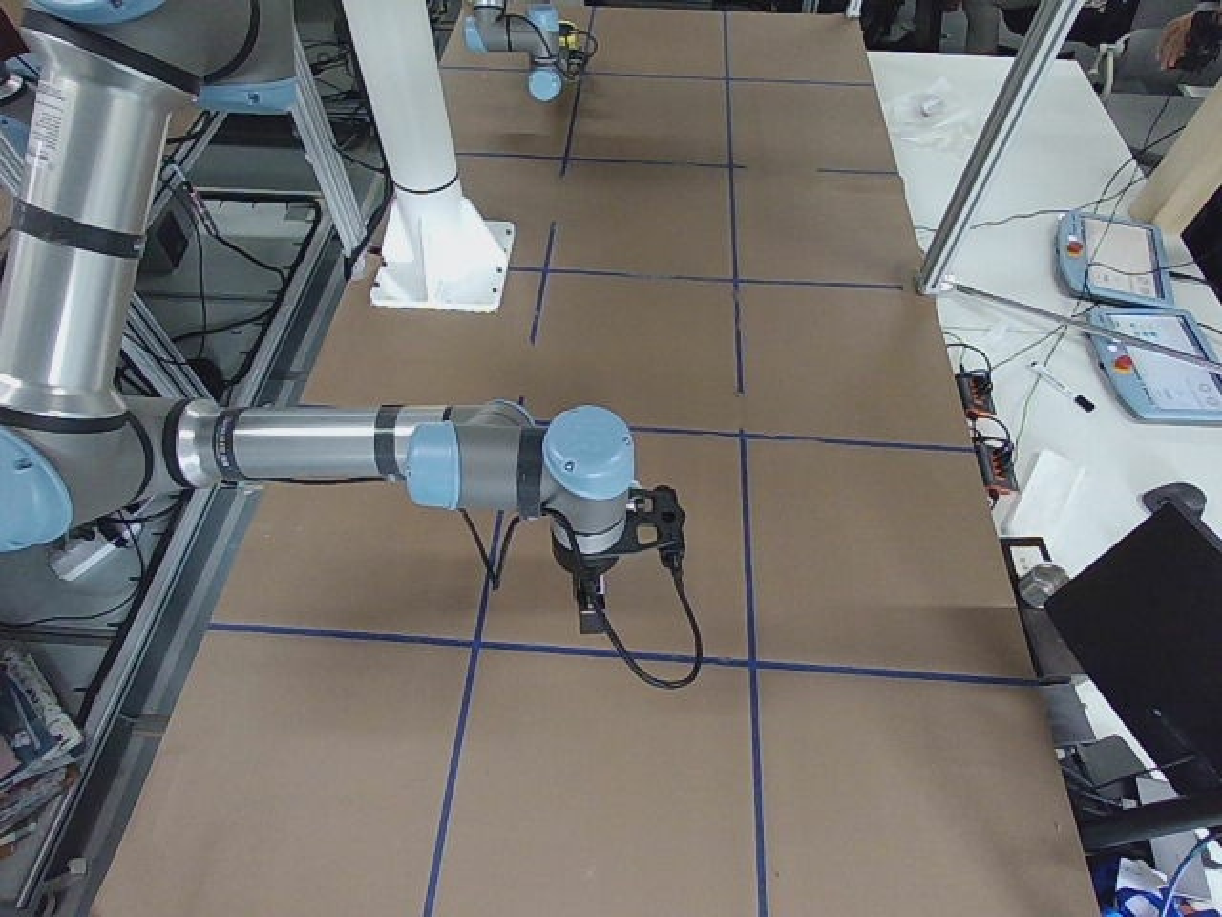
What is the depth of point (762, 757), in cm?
93.4
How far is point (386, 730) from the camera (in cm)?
95.5
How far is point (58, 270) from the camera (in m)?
0.553
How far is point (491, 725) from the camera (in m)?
0.958
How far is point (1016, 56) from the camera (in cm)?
108.0
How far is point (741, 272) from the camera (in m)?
1.482
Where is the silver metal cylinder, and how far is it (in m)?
(1035, 587), 1.080 m
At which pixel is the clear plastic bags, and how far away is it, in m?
(928, 121), 1.953 m
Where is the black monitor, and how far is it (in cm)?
(1146, 614), 82.3 cm
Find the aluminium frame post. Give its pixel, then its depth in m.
(1047, 31), 1.016 m
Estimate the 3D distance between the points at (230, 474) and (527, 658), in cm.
47.8
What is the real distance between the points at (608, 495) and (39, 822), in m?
1.710
